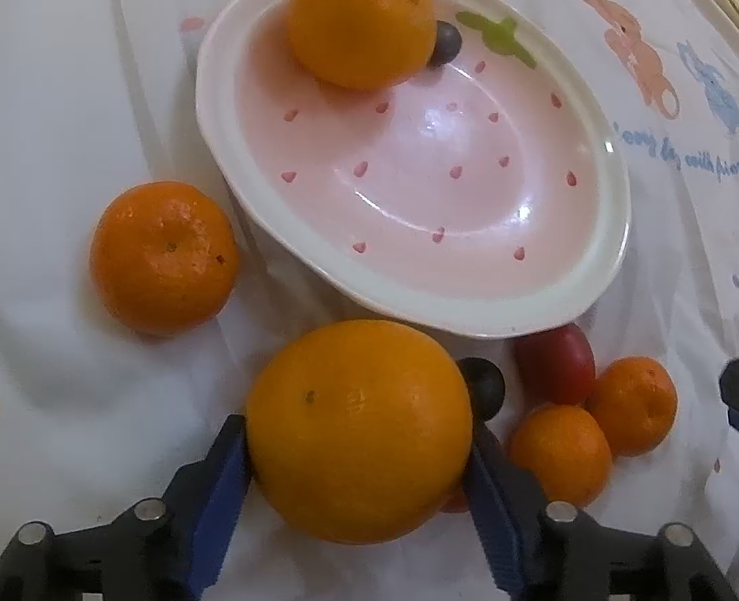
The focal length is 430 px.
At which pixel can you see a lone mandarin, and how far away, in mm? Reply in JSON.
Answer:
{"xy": [164, 259], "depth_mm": 98}

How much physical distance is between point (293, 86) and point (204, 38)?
0.144 ft

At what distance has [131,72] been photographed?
0.415 feet

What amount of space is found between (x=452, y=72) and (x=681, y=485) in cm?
25.1

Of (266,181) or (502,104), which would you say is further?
(502,104)

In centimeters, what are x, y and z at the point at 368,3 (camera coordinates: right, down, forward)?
(0.1, -10.5, 12.4)

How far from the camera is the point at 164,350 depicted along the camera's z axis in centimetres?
11.5

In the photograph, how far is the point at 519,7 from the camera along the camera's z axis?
21.7 centimetres

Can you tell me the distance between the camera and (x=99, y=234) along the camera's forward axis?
0.096 m

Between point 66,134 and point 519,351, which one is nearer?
point 66,134

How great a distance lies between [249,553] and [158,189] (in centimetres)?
10.8

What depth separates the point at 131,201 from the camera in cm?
9.8

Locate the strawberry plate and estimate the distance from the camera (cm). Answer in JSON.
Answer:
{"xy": [601, 285], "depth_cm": 15.5}

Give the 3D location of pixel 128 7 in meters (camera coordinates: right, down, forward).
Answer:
(-0.101, -0.128, 0.129)

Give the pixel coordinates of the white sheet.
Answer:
[7,84]

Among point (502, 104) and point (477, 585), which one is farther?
point (502, 104)

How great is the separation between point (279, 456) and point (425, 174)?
126mm

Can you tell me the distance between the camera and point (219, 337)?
124mm

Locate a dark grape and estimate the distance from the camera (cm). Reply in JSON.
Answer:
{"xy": [447, 43], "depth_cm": 17.8}

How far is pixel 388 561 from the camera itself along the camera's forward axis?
0.404 ft

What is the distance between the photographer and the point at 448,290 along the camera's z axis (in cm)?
14.4
